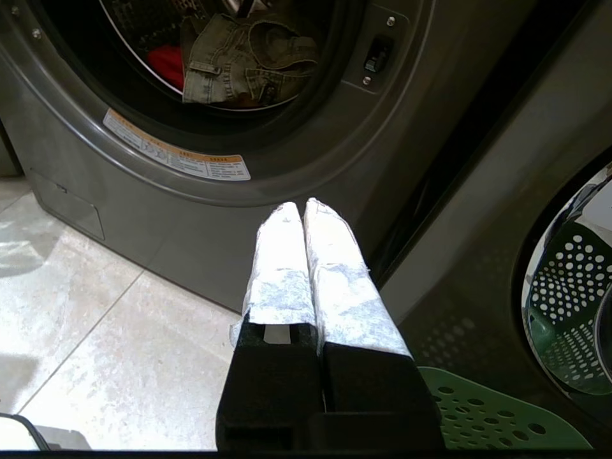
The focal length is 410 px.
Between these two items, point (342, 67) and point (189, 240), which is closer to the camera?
point (342, 67)

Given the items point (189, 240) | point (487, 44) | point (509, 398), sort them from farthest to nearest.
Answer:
point (189, 240) > point (509, 398) > point (487, 44)

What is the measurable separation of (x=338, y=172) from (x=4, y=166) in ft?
2.546

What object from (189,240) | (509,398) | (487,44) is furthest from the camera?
(189,240)

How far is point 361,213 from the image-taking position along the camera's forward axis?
0.517 m

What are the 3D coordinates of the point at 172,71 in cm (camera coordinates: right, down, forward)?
(-22.1, -26.1, 66.3)

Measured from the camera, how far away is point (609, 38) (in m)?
0.299

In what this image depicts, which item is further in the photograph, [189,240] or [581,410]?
[189,240]

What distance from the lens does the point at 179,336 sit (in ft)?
2.531

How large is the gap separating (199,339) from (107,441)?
0.225m

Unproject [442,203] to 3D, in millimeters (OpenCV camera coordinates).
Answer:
(150, -29, 477)

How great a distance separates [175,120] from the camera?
0.588 metres

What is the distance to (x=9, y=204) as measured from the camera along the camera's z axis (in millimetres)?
843

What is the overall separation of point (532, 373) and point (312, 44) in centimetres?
51.9

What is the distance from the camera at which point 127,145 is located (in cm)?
60.6

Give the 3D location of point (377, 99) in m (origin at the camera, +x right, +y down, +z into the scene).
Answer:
(0.072, -0.135, 0.437)

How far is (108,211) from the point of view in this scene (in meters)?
0.718

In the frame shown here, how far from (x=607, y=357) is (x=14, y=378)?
842 millimetres

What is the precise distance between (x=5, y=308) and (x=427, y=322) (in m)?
0.736

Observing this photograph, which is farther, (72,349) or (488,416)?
(72,349)

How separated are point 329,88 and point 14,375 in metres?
0.691

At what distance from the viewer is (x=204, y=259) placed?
71.4 centimetres

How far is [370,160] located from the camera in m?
0.454
